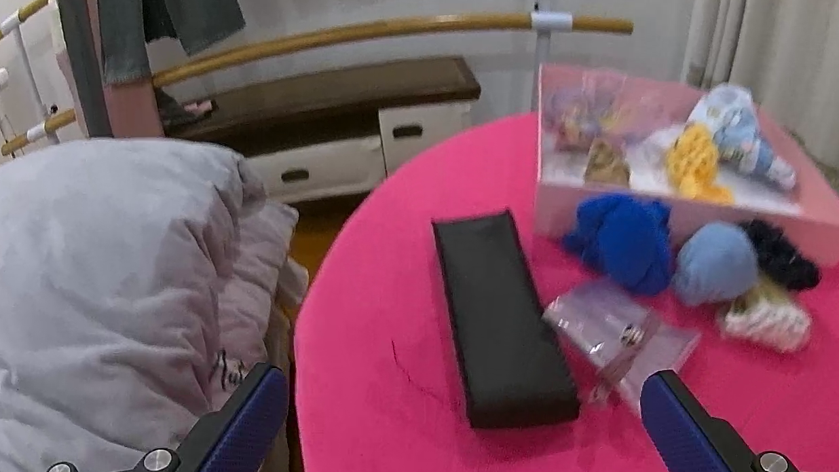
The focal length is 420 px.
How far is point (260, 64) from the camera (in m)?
1.449
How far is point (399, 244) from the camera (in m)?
0.340
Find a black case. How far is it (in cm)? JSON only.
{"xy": [515, 374], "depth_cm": 22.5}
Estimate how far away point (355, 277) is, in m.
0.316
